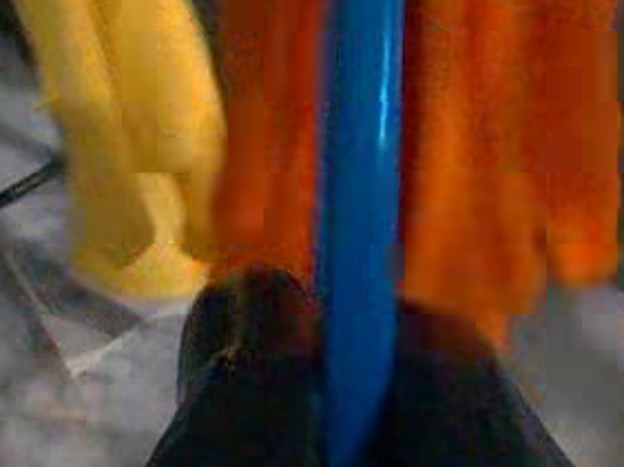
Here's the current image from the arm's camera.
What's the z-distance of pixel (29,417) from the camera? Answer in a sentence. It's 88.1 cm away.
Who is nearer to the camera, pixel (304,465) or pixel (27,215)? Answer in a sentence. Pixel (304,465) is closer.
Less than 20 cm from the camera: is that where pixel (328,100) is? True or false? True.
